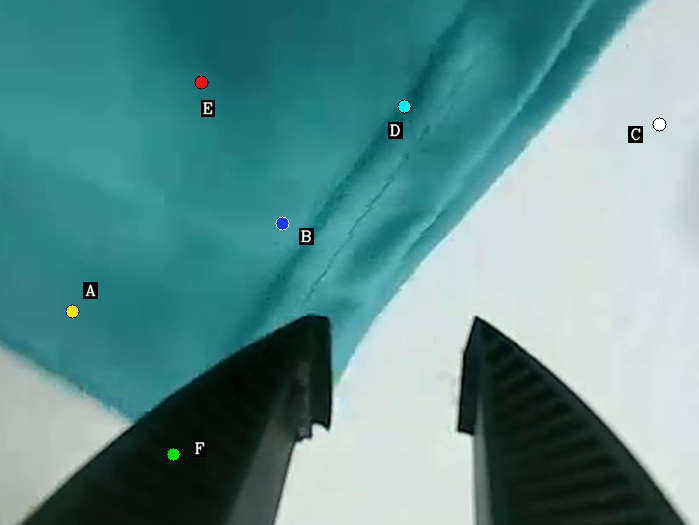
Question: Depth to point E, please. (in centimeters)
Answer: ~16.8 cm.

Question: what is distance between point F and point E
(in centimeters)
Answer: ~9.6 cm.

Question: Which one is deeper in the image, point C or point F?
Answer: Point C.

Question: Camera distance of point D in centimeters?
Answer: ~16.8 cm.

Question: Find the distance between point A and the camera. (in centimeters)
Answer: ~18.8 cm.

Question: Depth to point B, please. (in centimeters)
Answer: ~17.9 cm.

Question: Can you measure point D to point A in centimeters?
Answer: ~9.4 cm.

